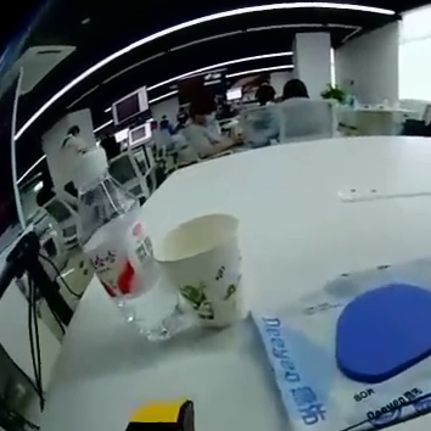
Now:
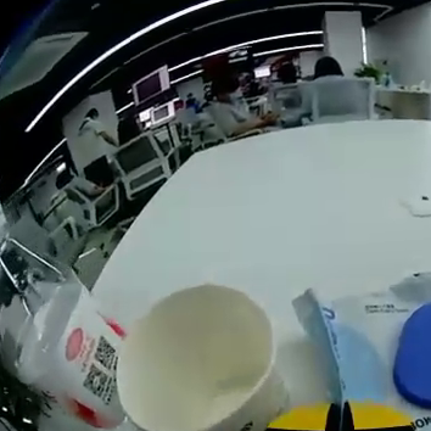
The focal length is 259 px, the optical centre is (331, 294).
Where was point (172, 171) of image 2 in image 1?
[149, 190]
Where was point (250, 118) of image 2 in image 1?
[222, 140]
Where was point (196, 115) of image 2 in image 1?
[171, 136]
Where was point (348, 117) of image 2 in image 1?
[313, 137]
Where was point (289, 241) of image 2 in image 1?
[253, 221]
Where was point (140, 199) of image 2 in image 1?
hidden
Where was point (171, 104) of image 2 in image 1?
[147, 125]
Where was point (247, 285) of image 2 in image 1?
hidden
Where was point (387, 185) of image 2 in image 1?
[327, 185]
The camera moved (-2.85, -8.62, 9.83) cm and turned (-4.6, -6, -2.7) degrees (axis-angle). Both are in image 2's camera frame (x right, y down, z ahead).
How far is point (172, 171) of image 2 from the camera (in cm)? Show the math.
In image 1: (149, 190)
Lens distortion: too large to triangulate
Estimated depth ≈ 175.8 cm
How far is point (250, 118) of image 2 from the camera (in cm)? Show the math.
In image 1: (222, 140)
Lens distortion: too large to triangulate
Estimated depth ≈ 162.1 cm
